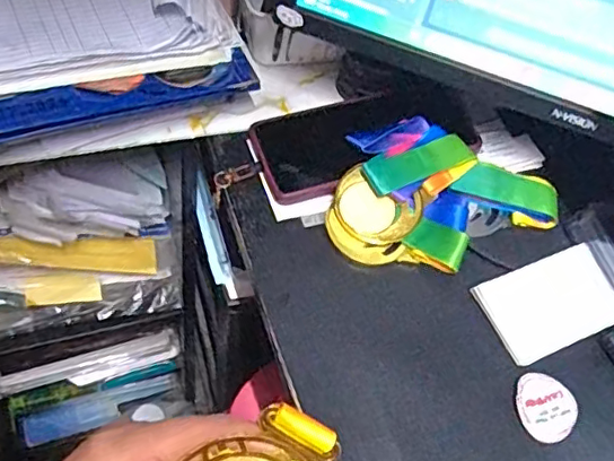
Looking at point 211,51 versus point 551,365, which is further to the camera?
point 211,51

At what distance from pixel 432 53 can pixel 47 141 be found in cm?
28.2

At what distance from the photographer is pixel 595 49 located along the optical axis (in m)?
0.395

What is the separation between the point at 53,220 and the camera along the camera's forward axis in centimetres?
61.3

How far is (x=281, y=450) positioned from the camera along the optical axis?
251mm

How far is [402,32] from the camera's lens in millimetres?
428

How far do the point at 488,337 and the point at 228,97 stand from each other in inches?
10.55

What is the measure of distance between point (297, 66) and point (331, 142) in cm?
7.3

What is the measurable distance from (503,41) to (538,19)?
2.4cm

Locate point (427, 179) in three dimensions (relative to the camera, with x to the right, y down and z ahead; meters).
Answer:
(0.087, -0.037, 0.458)

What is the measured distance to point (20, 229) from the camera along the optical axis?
620mm

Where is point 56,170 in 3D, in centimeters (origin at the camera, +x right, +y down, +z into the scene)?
(-24.3, -5.9, 61.6)

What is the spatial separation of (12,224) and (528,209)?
475mm

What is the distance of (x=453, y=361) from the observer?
40.7 cm

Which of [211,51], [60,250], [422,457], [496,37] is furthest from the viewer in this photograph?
[60,250]

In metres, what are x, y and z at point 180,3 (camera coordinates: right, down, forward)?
(-0.087, -0.155, 0.432)

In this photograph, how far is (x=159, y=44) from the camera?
0.443m

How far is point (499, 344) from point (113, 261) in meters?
0.415

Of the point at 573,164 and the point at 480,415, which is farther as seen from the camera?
the point at 573,164

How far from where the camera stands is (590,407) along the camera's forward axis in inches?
15.59

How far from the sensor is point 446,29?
0.416 m

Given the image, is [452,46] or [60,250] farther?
[60,250]

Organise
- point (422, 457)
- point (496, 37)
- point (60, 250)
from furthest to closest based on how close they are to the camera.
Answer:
point (60, 250)
point (496, 37)
point (422, 457)
